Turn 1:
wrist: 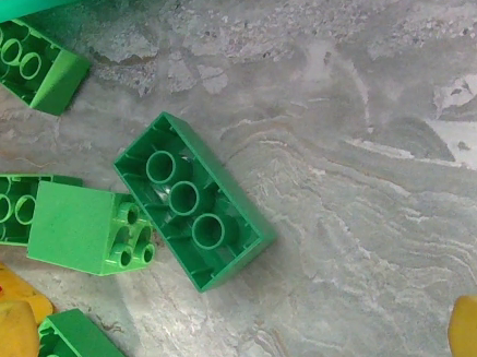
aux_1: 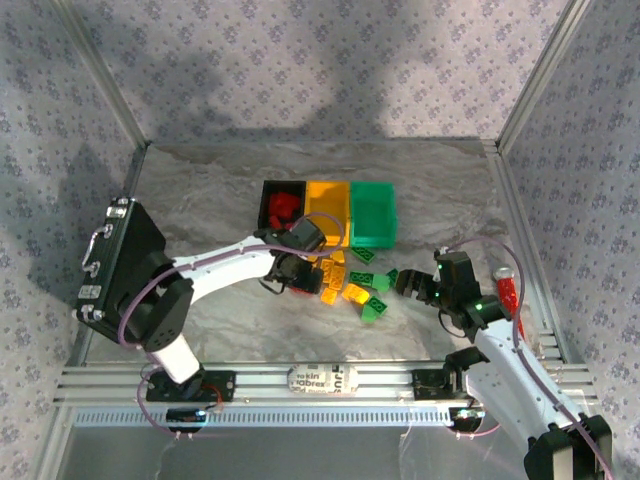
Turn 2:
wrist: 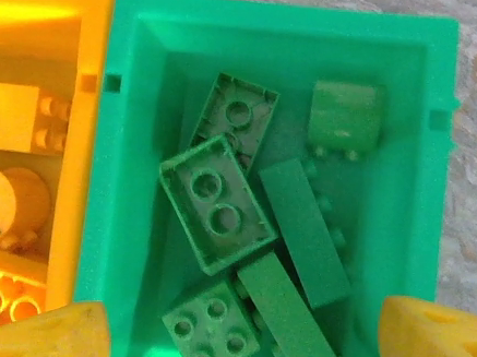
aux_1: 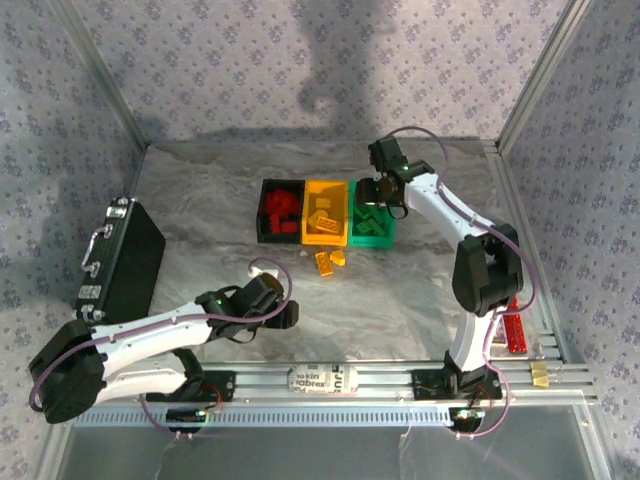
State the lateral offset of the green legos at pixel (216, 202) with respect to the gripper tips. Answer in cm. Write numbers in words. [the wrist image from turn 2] Left by one centimetre
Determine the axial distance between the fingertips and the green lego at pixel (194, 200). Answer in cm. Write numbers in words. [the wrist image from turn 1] Eight centimetres
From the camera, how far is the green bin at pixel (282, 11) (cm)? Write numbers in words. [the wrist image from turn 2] Fifteen centimetres
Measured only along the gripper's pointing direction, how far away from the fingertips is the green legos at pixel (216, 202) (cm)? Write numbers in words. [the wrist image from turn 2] Nine centimetres
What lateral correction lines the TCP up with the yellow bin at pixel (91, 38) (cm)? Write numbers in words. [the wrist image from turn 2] Left by five centimetres
